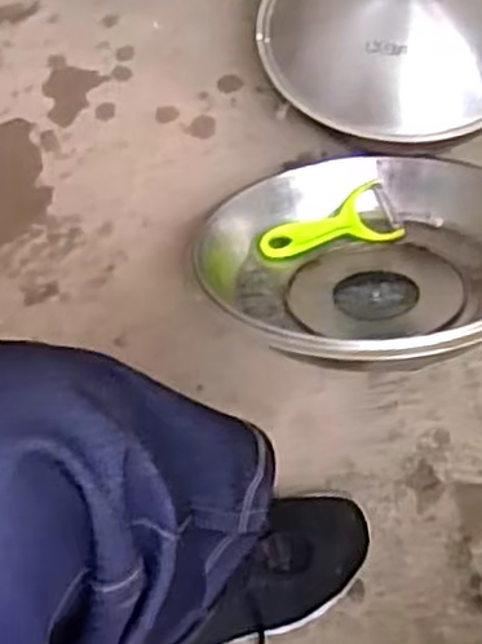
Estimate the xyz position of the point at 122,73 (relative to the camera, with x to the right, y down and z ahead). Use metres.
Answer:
(-0.142, -0.299, 1.044)

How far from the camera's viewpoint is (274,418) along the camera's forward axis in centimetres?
82.0

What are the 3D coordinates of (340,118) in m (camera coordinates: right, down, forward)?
(0.100, -0.205, 0.869)

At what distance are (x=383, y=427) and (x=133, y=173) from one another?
15.36 inches

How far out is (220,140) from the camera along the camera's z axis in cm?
97.0

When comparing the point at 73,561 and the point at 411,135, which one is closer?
the point at 73,561

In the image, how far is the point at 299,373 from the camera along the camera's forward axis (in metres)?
0.84

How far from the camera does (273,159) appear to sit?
3.139 feet

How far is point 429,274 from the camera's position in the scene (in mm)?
837

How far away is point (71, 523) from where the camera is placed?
31.9cm

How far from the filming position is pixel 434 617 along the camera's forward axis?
0.73m

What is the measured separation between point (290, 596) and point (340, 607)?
0.06 meters

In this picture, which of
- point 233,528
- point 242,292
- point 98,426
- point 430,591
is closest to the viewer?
point 98,426

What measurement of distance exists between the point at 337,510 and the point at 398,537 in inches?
2.70

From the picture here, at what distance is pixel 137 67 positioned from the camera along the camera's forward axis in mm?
1047

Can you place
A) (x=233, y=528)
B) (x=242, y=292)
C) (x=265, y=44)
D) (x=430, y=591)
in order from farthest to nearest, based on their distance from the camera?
1. (x=265, y=44)
2. (x=242, y=292)
3. (x=430, y=591)
4. (x=233, y=528)

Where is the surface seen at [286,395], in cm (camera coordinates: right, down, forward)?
(4.3, 6.7, 82.9)

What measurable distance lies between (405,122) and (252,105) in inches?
8.27

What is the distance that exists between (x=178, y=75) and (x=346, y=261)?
0.34 m

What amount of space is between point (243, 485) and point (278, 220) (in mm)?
373

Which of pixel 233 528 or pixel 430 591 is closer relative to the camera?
pixel 233 528

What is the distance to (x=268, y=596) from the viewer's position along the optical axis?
0.70 meters

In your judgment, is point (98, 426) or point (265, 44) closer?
point (98, 426)
